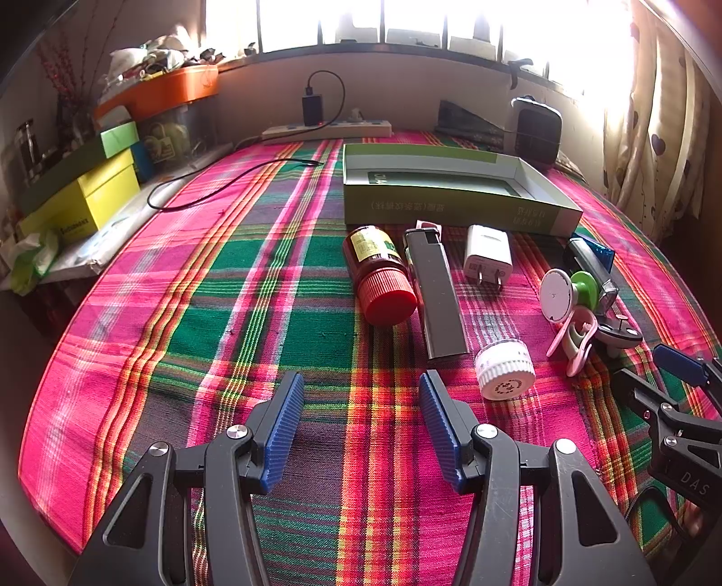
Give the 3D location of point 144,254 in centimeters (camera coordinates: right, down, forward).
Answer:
(-21.2, -5.1, 20.9)

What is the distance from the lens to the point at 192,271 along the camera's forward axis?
18.7 cm

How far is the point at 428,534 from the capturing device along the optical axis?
78 mm

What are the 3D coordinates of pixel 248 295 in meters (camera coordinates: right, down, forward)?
(-0.072, -0.007, 0.169)

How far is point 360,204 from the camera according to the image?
206 millimetres

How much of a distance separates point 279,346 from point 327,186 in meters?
0.21

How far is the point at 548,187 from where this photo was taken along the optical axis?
0.25 m

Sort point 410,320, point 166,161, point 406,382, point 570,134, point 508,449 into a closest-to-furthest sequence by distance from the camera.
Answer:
point 508,449 < point 406,382 < point 410,320 < point 166,161 < point 570,134

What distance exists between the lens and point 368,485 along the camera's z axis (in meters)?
0.09

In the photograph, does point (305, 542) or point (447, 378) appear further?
point (447, 378)

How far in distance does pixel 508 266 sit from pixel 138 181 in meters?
0.64

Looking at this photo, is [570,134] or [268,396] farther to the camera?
[570,134]

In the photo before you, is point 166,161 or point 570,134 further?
point 570,134

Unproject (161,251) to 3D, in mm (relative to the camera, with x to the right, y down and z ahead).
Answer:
(-186, -51, 209)

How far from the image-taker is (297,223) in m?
0.23

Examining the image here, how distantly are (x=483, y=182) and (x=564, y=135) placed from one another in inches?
20.49

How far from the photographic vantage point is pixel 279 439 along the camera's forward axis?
0.08 meters

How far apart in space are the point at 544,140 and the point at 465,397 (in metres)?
0.51

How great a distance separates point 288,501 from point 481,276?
166mm

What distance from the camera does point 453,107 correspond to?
478 mm

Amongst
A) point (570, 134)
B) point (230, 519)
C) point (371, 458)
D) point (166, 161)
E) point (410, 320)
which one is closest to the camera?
point (230, 519)

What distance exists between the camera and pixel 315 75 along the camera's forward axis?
1.478 ft

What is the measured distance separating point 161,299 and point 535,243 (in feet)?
1.03
